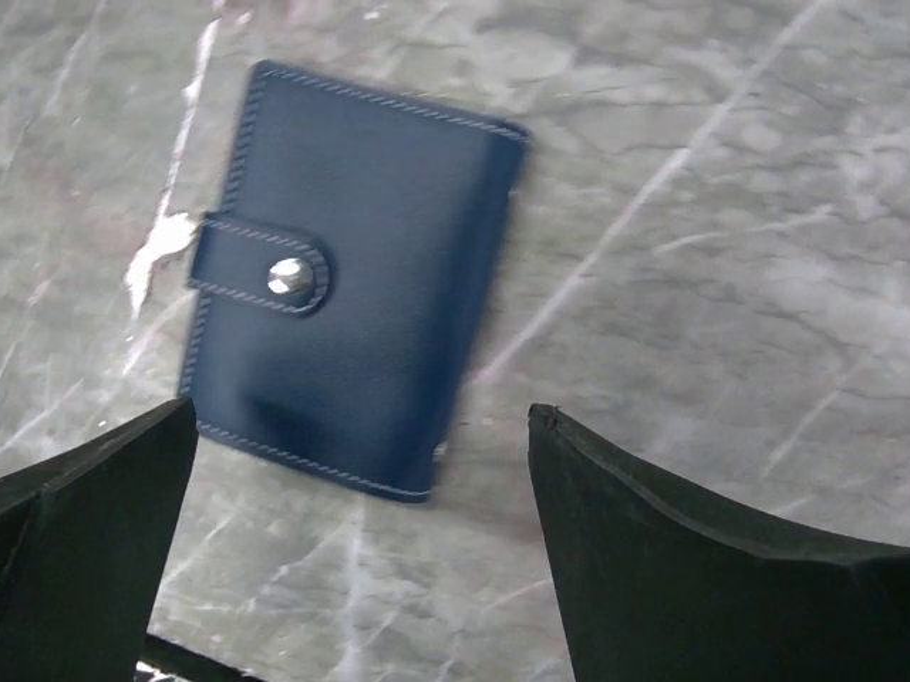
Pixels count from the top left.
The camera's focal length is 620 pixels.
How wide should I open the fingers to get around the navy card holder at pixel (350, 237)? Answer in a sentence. The width across the navy card holder at pixel (350, 237) works out to 3.2 inches.
